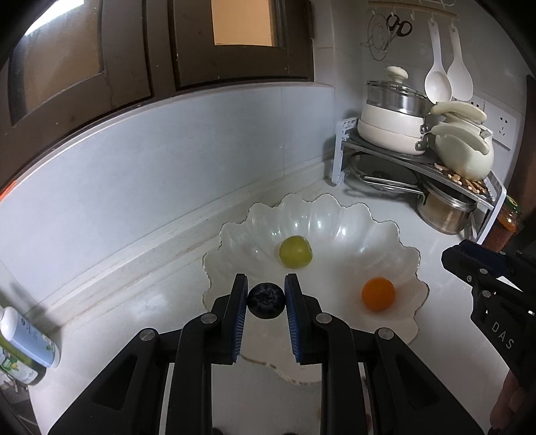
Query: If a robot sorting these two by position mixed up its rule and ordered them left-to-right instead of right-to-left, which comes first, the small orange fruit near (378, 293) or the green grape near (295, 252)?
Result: the green grape
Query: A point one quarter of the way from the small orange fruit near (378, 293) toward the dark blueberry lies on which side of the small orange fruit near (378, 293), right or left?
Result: left
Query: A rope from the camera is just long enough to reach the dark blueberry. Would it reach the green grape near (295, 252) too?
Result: no
